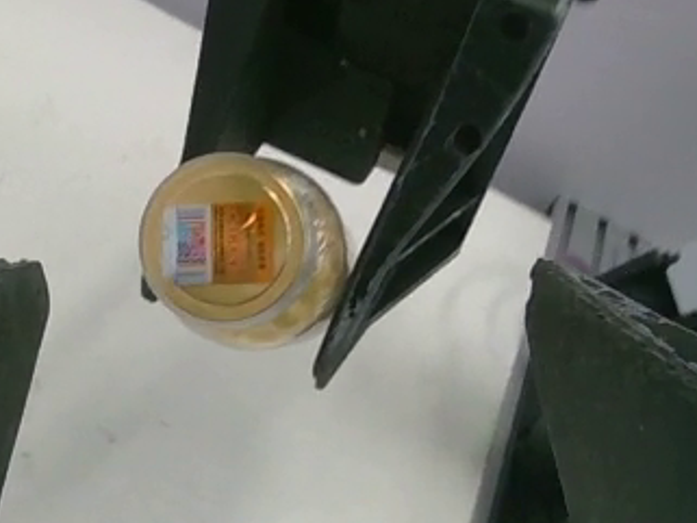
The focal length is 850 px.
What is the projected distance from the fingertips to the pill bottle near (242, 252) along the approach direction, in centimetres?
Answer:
2.6
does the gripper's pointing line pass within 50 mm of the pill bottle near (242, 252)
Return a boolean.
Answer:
True
